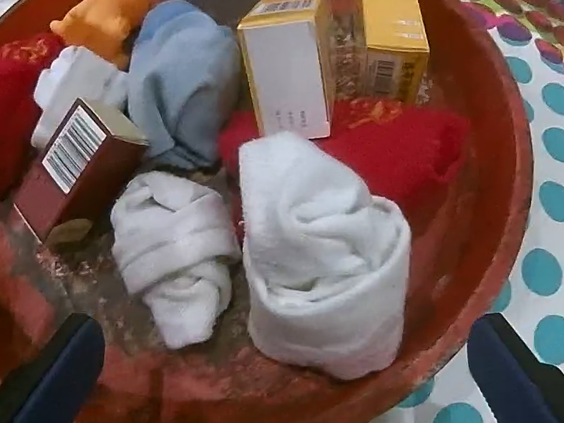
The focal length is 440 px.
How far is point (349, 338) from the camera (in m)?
0.132
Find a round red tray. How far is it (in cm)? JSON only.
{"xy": [503, 107], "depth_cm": 19.2}
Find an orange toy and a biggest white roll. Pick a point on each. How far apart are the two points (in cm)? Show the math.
Orange toy: at (109, 6), depth ≈ 22.2 cm
Biggest white roll: at (324, 264), depth ≈ 12.2 cm
Offset across the image ≈ 16.8 cm
Depth offset = 22.2 - 12.2 = 10.0 cm
Distance = √(offset across the image² + depth offset²) = √(16.8² + 10.0²) = 19.6 cm
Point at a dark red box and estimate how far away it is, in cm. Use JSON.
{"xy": [77, 164], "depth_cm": 16.5}
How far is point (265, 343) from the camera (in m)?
0.147
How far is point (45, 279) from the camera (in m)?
0.187
